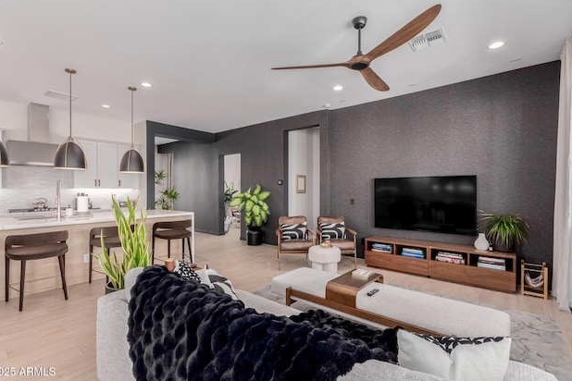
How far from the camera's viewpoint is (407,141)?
14.9 feet

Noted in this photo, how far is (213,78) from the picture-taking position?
12.4ft

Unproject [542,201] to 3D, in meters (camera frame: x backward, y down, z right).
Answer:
(-3.51, 0.13, 3.18)

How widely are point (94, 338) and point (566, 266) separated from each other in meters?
4.60

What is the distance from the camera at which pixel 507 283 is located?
3.41 m

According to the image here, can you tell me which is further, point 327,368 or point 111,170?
point 111,170

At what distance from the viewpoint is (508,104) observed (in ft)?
12.1

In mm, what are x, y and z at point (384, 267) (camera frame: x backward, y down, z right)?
(-4361, 1191, 1520)

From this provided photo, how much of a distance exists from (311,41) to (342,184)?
2917 millimetres

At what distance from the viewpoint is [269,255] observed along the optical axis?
17.3 ft

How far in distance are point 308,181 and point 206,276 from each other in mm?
5020

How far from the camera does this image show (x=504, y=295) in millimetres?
3357

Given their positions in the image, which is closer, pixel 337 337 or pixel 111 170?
pixel 337 337

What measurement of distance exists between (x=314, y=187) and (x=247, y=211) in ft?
5.61

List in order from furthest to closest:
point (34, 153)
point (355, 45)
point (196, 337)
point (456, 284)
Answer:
point (34, 153) → point (456, 284) → point (355, 45) → point (196, 337)

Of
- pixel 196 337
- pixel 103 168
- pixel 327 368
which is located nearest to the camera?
pixel 327 368

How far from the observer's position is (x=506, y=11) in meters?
2.41

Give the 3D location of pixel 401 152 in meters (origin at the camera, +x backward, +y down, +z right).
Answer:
(-4.60, -0.62, 1.87)

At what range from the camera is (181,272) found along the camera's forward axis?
1803 millimetres

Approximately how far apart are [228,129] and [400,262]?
4.90m

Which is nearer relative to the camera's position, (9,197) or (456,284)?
(456,284)

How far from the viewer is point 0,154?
3061mm

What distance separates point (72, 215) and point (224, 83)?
288 cm
